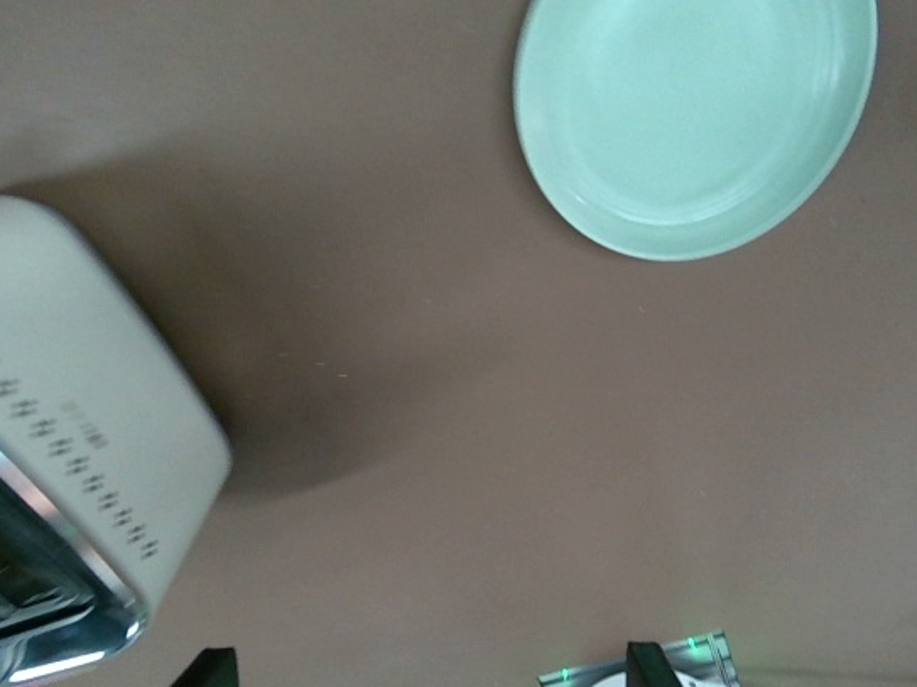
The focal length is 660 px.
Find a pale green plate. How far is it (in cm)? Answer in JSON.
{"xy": [684, 122], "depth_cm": 39.0}
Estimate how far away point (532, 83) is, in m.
0.370
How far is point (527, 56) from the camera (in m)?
0.362
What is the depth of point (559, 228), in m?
0.431
